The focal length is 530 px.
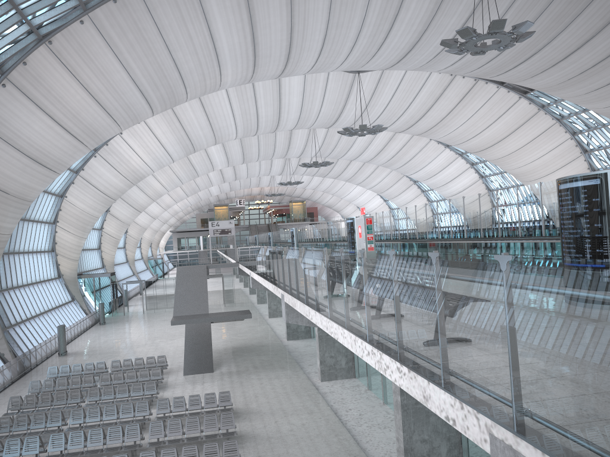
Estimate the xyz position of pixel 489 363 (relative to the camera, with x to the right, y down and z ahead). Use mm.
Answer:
(1175, 857, 3355)

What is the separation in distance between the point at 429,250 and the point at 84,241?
126 ft

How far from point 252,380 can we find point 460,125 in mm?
35225

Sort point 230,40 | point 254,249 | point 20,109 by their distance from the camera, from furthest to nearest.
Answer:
point 230,40
point 20,109
point 254,249

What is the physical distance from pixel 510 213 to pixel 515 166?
42959 millimetres

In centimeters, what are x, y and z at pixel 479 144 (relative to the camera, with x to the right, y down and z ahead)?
(1723, -831, 5207)

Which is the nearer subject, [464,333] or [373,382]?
[464,333]

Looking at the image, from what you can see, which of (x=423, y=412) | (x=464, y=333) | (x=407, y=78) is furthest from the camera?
(x=407, y=78)

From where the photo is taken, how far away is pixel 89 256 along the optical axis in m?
56.1

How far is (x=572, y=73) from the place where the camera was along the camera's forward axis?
3358cm

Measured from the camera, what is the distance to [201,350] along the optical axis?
2736 cm

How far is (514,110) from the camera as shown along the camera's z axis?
154 ft

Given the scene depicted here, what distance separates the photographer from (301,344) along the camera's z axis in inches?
1230

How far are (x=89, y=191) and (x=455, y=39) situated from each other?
31.7 meters

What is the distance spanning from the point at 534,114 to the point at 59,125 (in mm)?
39127

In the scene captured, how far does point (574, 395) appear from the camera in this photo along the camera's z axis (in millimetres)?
2579

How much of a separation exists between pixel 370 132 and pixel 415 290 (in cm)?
3864

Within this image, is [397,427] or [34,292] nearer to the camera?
[397,427]

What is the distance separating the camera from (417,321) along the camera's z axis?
14.8ft

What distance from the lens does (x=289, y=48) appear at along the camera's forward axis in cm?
2856

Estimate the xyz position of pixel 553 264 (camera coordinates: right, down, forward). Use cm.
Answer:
(126, 18, 267)

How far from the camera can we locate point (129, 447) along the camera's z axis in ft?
50.9

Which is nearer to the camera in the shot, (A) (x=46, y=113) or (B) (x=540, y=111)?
(A) (x=46, y=113)
